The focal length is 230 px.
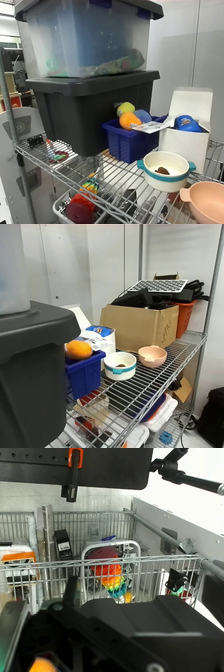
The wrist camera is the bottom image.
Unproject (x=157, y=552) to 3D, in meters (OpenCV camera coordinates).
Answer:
(0.198, -0.034, 1.016)

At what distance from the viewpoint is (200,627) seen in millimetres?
561

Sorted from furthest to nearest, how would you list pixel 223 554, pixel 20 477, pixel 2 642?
pixel 223 554 > pixel 20 477 > pixel 2 642

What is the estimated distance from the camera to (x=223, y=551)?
0.648m

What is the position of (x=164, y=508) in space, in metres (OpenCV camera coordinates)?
(0.213, -0.210, 0.949)

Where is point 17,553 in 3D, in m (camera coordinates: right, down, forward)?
(-0.399, -0.027, 0.949)

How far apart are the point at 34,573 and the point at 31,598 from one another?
17.1 cm

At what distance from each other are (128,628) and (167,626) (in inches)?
4.11

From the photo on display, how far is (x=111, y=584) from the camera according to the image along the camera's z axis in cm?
108.8

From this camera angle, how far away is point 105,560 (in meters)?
0.657

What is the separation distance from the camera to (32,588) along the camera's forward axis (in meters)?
1.037

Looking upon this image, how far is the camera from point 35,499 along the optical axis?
1.104 m

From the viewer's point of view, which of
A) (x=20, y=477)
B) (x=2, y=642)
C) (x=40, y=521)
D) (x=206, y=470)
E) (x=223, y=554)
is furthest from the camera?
(x=206, y=470)

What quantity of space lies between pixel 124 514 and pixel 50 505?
401mm

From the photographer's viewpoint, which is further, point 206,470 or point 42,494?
point 206,470

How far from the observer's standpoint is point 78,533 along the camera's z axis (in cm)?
121.0

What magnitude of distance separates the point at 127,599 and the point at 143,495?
1.848 ft

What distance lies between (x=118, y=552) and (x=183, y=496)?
0.505 metres

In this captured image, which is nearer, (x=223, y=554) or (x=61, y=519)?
(x=223, y=554)

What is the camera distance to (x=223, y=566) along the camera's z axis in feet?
2.158

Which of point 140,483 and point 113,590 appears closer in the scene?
point 140,483

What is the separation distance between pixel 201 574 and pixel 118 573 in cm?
44.2

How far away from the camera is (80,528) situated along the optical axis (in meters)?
1.201
